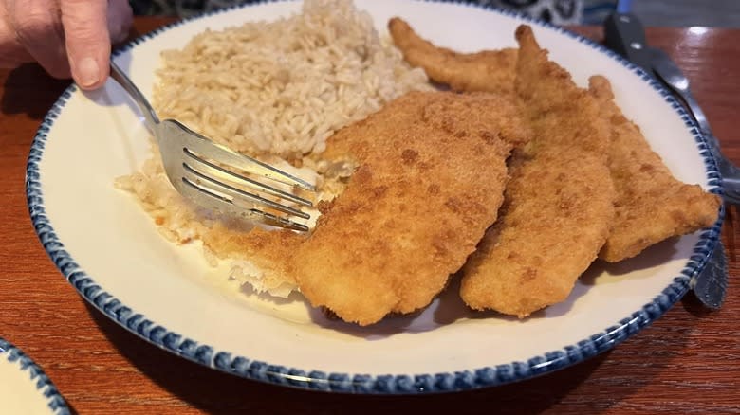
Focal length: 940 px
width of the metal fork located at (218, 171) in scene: 0.027 m
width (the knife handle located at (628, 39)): 0.021 m
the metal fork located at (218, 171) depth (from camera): 0.401 m
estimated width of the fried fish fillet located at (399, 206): 0.072 m
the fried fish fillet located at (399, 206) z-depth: 0.368 m
